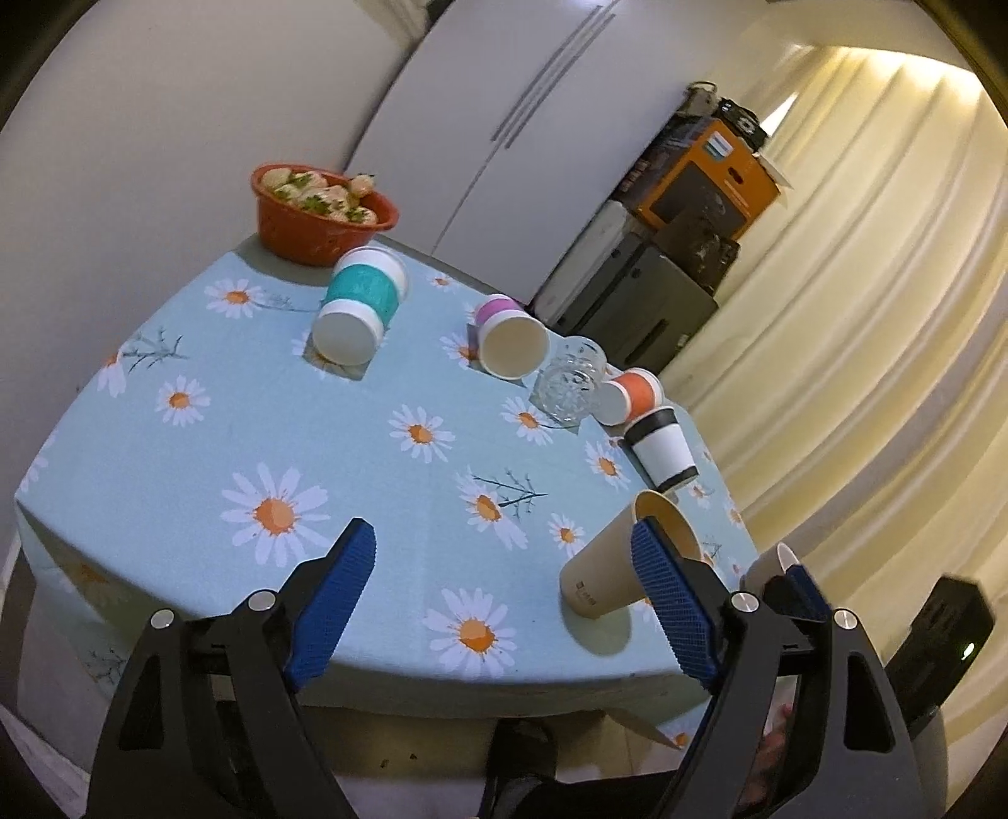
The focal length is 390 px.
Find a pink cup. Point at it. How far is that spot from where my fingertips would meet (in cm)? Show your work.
Where the fingertips would meet: at (505, 522), depth: about 13.1 cm
Pink cup: at (512, 339), depth: about 39.8 cm
Forward = object depth - fingertip depth = 39.8 - 13.1 = 26.7 cm
Right of the fingertips: about 0.7 cm
Down from the fingertips: about -11.9 cm
Total distance = sqrt(forward^2 + right^2 + down^2) = sqrt(26.7^2 + 0.7^2 + (-11.9)^2) = 29.2 cm
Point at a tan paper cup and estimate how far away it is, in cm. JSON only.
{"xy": [600, 581], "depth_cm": 23.8}
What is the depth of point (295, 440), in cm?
22.7
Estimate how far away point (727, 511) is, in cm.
54.0
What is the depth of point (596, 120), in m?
1.197
